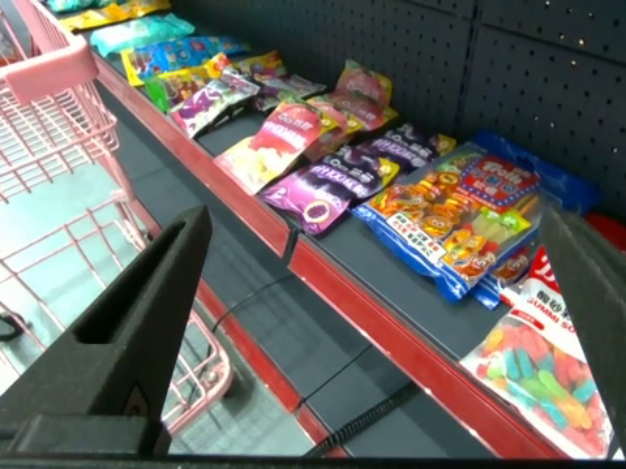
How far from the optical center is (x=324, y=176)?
551 millimetres

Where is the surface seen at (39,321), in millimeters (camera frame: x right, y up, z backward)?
(-665, -213, -1102)

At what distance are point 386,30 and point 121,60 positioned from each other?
1.853 feet

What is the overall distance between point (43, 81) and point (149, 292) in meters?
0.37

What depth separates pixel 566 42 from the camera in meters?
0.43

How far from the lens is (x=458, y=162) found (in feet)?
1.67

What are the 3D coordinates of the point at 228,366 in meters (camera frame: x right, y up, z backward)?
(-0.157, -0.253, -0.836)

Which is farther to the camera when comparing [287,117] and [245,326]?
[245,326]

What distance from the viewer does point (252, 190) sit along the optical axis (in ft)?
1.88

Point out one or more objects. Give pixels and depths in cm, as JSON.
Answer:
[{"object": "candy bags", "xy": [459, 207], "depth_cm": 45.3}]

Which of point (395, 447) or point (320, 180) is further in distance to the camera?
point (395, 447)

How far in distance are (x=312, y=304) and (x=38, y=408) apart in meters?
0.87

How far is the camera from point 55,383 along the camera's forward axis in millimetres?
72

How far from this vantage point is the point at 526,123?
516 millimetres

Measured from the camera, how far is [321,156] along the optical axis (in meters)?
0.61

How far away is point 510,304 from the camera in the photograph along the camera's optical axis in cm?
39.9

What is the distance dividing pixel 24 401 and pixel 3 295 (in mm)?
1351

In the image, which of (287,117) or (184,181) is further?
(184,181)
